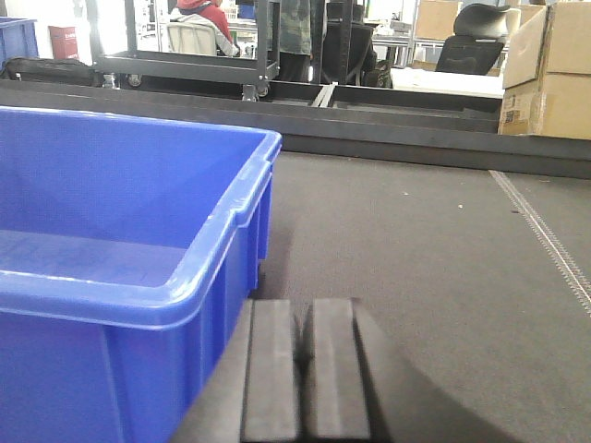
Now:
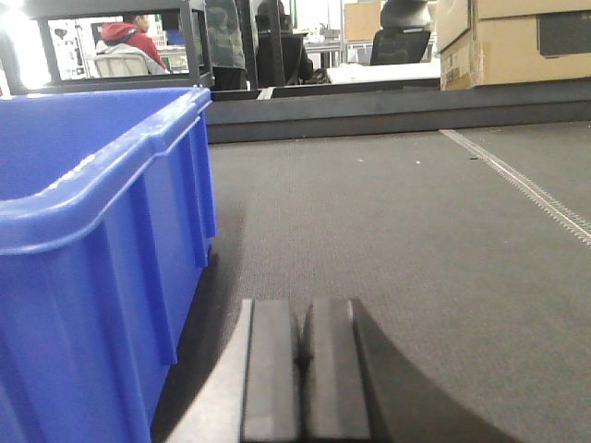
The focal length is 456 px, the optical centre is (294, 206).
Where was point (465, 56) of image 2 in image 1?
[528, 103]
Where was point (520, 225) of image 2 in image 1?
[541, 296]
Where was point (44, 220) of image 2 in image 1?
[172, 309]
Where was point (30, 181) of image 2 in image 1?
[119, 187]
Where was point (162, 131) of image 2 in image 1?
[245, 206]
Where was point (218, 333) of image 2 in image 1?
hidden
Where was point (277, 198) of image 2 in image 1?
[323, 224]
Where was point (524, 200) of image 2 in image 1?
[552, 269]
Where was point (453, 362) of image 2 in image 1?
hidden
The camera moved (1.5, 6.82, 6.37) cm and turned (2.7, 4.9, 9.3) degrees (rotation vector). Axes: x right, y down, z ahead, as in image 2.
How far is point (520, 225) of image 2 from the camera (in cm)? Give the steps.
In image 1: (541, 296)
Lens distortion: small
Corrected for the turn = (541, 296) rotated by (-2.7, -4.9, -9.3) degrees = (507, 277)
Shift in y = 277 - 225 = 52 px
Pixels from centre = 277 - 206 = 71 px
Depth = (focal length * move down - pixels from centre * move ahead) / shift = (456 * 6.82 - 71 * 6.37) / 52 = (3109.92 - 452.27) / 52 = 2657.65 / 52 = 51.1 cm
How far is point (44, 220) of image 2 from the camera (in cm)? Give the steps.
In image 1: (172, 309)
Lens distortion: small
Corrected for the turn = (172, 309) rotated by (-2.7, -4.9, -9.3) degrees = (148, 357)
Shift in y = 357 - 220 = 137 px
Pixels from centre = 357 - 206 = 151 px
Depth = (focal length * move down - pixels from centre * move ahead) / shift = (456 * 6.82 - 151 * 6.37) / 137 = (3109.92 - 961.87) / 137 = 2148.05 / 137 = 15.7 cm
